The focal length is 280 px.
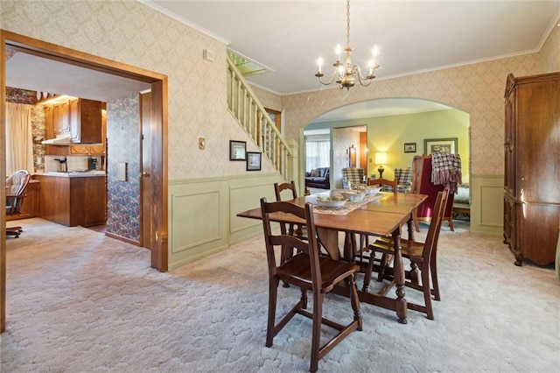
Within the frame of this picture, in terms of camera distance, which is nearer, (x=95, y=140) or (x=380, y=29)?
(x=380, y=29)

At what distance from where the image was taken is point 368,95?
5316 millimetres

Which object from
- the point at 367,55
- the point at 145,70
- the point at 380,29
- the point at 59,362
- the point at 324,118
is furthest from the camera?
the point at 324,118

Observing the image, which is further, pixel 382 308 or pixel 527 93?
pixel 527 93

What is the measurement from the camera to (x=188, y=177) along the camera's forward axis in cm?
328

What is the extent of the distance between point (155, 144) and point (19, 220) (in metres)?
4.78

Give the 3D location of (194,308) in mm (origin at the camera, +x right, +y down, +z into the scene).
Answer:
(-673, 963, 2234)

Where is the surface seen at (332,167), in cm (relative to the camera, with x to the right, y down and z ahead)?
(185, -66, 989)

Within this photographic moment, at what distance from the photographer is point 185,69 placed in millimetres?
3207

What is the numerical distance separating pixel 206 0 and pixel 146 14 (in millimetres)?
615

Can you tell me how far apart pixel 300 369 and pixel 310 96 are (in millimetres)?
5373

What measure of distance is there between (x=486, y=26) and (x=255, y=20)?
2737mm

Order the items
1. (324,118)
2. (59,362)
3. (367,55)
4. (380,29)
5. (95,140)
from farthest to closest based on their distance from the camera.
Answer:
(324,118) → (95,140) → (367,55) → (380,29) → (59,362)

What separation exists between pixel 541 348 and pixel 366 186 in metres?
2.02

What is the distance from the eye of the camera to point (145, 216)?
13.0ft

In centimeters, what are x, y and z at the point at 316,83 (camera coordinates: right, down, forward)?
(72, -204, 562)

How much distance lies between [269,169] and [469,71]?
3553mm

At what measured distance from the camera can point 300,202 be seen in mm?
2713

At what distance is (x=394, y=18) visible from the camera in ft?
10.3

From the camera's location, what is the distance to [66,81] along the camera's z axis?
146 inches

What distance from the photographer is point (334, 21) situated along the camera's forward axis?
3.19m

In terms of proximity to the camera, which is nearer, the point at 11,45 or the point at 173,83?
the point at 11,45

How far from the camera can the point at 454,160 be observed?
466cm
